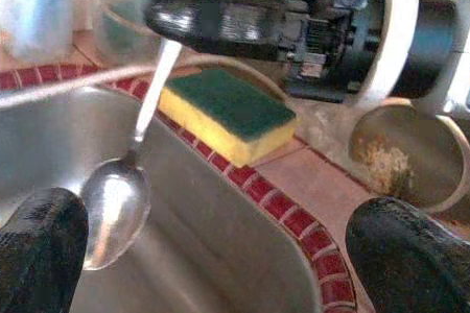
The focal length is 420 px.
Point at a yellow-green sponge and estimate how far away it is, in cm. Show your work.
Pixel: (216, 105)
Edges: (181, 77), (276, 147)
Apparent size = √((276 - 181)² + (147 - 77)²) = 118 px
Physical size ≈ 9.9 cm
Depth = focal length · physical size / apparent size = 420 · 9.9 / 118 = 35.2 cm
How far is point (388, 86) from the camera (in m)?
0.179
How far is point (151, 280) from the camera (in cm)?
41.5
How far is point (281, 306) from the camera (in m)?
0.297
